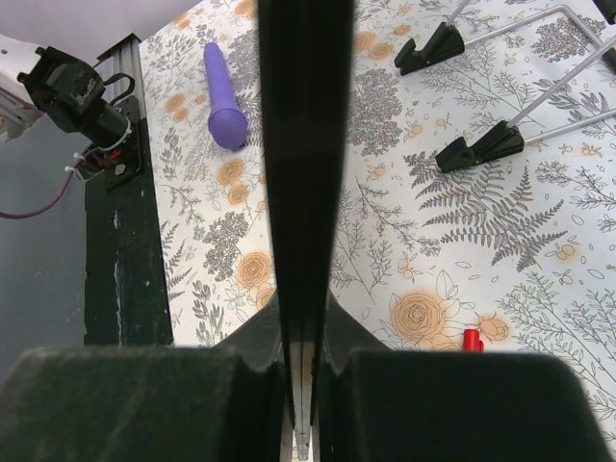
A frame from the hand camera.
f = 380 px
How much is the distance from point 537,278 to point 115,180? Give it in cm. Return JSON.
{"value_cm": 55.0}

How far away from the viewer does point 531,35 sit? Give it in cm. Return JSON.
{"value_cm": 38.7}

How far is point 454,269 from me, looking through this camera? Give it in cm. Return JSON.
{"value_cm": 31.3}

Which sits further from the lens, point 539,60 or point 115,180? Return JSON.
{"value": "point 115,180"}

